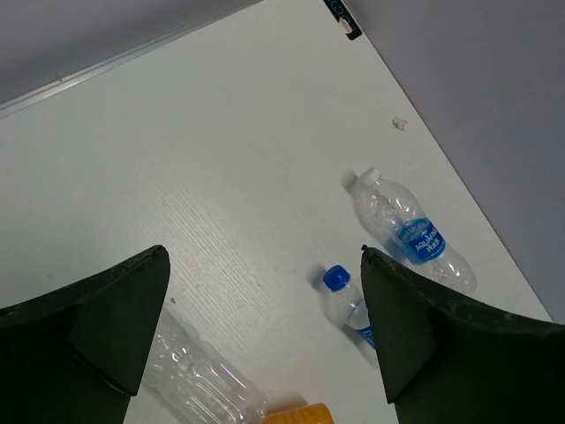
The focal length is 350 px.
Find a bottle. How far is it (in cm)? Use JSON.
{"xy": [389, 211], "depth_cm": 51.1}
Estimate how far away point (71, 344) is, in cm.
8.1
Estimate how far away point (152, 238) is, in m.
0.379
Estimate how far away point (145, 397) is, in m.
0.348
